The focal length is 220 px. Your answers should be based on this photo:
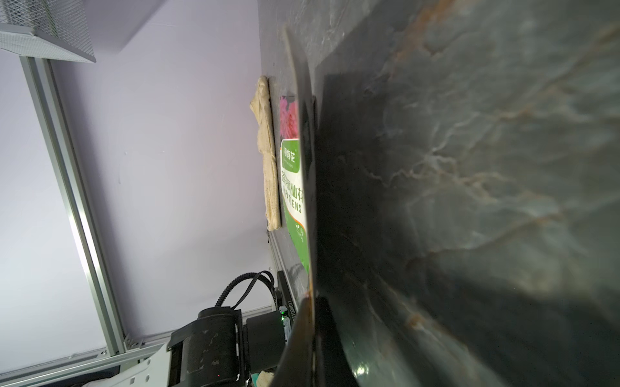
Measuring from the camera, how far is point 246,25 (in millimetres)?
459

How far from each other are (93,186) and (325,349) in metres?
0.629

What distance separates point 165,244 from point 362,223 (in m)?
0.603

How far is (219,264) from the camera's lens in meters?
0.603

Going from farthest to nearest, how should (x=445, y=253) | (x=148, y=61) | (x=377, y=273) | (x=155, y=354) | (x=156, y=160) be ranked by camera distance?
(x=156, y=160), (x=148, y=61), (x=155, y=354), (x=377, y=273), (x=445, y=253)

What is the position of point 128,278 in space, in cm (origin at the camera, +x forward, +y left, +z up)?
(54.4, 45.9, -21.2)

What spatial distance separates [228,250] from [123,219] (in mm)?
248

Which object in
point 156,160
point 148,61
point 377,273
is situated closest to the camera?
point 377,273

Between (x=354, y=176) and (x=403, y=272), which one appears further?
(x=354, y=176)

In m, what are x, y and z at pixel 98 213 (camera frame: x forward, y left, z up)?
(0.488, 0.480, -0.053)

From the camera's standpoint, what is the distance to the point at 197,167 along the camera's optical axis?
0.517 meters

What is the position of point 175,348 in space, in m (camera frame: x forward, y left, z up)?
(0.261, 0.164, -0.180)

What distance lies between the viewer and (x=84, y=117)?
435 millimetres

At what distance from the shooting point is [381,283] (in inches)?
3.65

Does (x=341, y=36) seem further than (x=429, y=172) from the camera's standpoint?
Yes

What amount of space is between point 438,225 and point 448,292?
18mm

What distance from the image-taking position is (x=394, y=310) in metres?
0.085

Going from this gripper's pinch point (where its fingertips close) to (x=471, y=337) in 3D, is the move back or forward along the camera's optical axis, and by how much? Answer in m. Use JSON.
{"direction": "back", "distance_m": 0.040}

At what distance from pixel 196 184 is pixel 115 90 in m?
0.228

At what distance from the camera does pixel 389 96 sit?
7.6cm

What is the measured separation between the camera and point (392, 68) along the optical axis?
7.3cm

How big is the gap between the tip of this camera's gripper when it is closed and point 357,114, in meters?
0.084

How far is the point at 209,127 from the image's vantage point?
498 millimetres

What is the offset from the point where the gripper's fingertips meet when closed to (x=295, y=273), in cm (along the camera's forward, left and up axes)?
(17.9, 2.0, -5.0)

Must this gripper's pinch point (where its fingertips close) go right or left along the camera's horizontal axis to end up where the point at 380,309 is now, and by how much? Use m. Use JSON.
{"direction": "right", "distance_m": 0.030}

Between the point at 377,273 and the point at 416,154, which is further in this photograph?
the point at 377,273

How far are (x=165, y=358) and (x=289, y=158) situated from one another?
26.9cm
